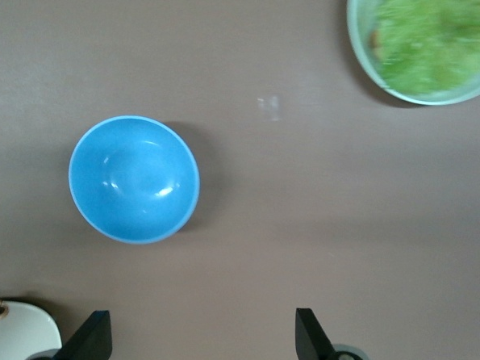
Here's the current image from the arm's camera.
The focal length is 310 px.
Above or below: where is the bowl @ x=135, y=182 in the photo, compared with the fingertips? In the photo, the bowl @ x=135, y=182 is above the fingertips.
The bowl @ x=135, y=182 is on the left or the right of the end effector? Looks like left.
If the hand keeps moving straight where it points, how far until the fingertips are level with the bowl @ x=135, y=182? Roughly 21.3 cm ahead of the tips.
